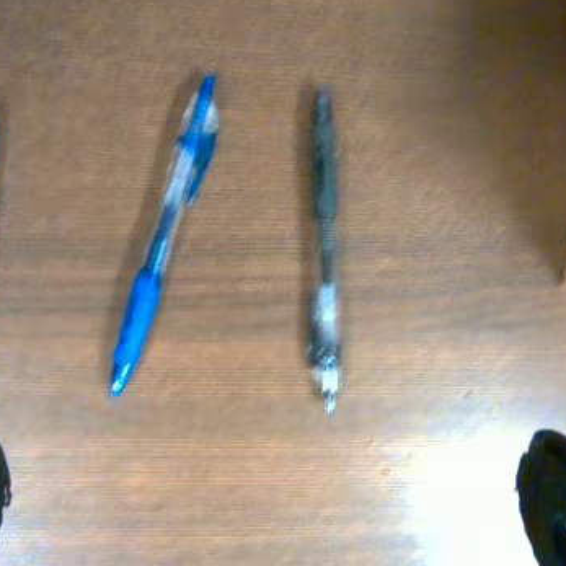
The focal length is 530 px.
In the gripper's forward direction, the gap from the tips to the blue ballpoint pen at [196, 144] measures 6.2 in.
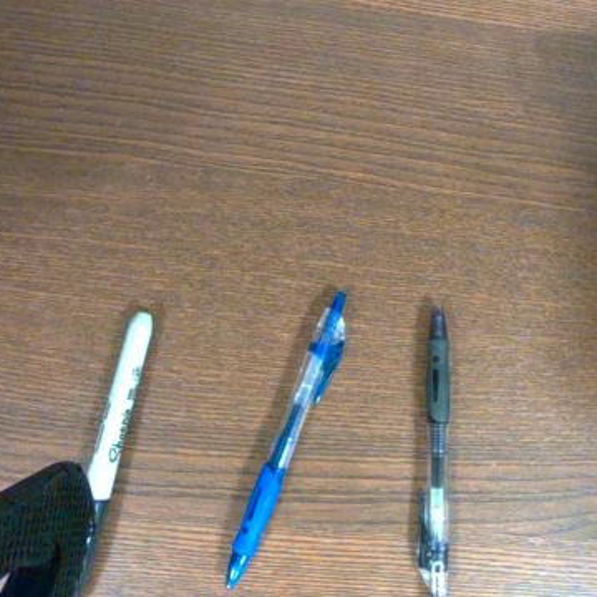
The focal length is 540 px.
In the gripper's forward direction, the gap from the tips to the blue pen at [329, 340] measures 6.1 in.
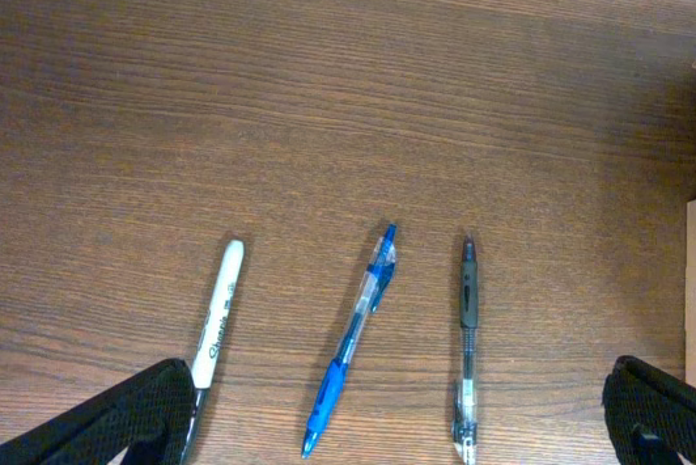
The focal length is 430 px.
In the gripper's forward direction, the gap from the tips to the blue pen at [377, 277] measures 5.9 in.
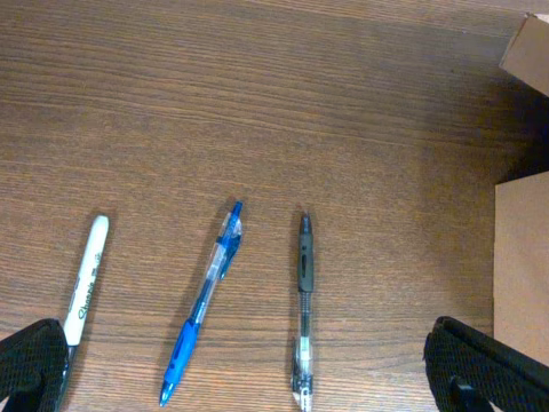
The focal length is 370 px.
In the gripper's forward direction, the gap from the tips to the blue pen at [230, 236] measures 6.1 in.
